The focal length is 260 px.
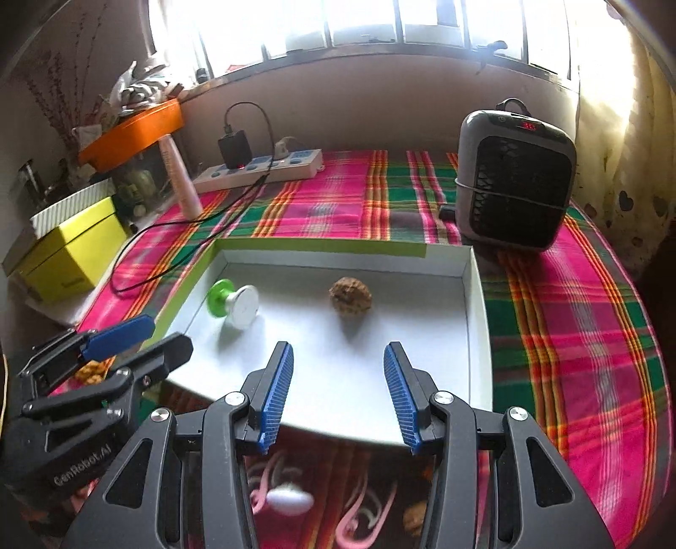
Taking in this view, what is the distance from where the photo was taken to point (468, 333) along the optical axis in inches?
6.67

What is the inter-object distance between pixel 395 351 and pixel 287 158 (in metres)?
0.390

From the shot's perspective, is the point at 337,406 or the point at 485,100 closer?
the point at 337,406

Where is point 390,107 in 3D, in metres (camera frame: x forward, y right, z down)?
(0.414, 0.106, -0.341)

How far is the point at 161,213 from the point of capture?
1.414 ft

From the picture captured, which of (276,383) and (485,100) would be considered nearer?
(276,383)

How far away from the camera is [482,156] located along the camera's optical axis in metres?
0.170

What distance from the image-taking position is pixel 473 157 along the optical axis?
0.176m

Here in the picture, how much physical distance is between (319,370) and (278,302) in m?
0.073

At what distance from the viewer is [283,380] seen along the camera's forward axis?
0.318 ft

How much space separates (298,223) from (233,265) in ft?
0.293

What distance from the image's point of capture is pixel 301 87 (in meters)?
0.410

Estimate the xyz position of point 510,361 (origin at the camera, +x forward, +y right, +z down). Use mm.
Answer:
(150, 125, 56)

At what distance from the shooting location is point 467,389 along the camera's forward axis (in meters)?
0.143

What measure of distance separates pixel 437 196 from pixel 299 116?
345 mm

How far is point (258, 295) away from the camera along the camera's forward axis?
22.5 centimetres

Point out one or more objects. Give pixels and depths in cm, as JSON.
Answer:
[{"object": "grey heater", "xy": [513, 182], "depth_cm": 16.9}, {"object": "green-and-white spool", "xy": [233, 304], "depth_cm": 18.3}, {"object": "brown walnut", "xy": [351, 296], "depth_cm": 18.0}]

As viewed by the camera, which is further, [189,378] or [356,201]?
[356,201]
